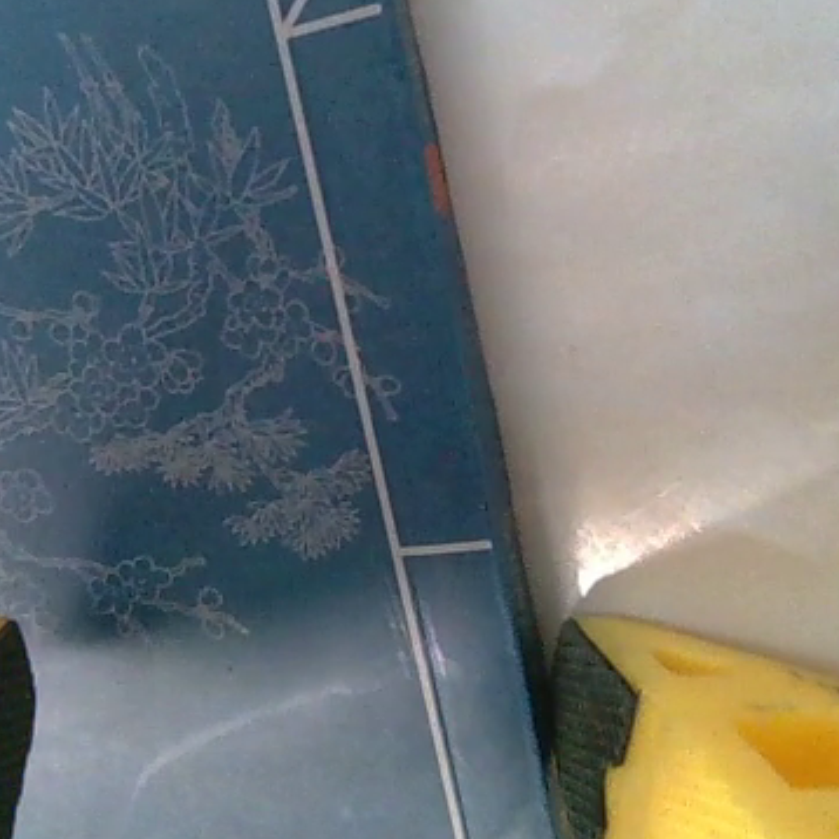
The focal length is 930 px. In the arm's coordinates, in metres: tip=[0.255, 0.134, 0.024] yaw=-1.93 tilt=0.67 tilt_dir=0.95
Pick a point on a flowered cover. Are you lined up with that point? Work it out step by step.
Flowered cover: at (78, 282)
Spot straight below the gripper: (294, 663)
Offset right in the image ≈ -0.022 m
Offset up in the image ≈ 0.038 m
Image right, in the arm's axes = (cos(yaw), sin(yaw)) = (cos(-1.93), sin(-1.93)) = (-0.352, -0.936)
Image up, in the arm's axes = (-sin(yaw), cos(yaw)) = (0.936, -0.352)
Move = offset right × image right + offset up × image up = -0.022 × (-0.352, -0.936) + 0.038 × (0.936, -0.352) = (0.043, 0.007) m
Goal = tip + move = (0.255, 0.134) + (0.043, 0.007) = (0.298, 0.141) m
Length of the move = √(0.043² + 0.007²) = 0.044 m
Lined up (within 0.02 m)? 0.044 ≥ 0.02, so no
